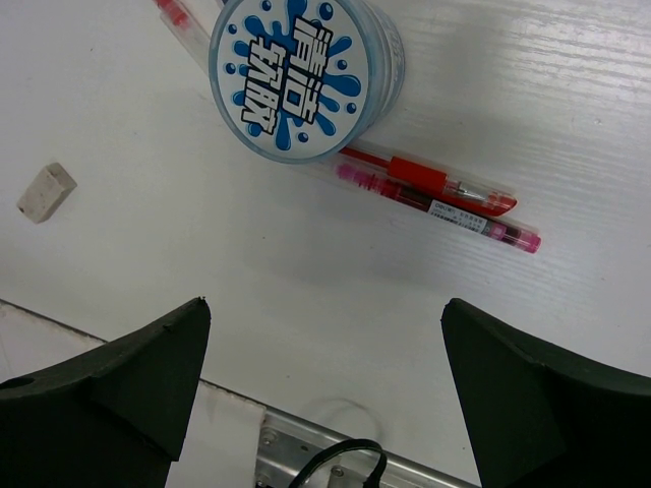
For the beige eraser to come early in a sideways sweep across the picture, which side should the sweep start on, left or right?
Left

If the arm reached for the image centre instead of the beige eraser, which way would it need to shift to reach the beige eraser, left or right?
Left

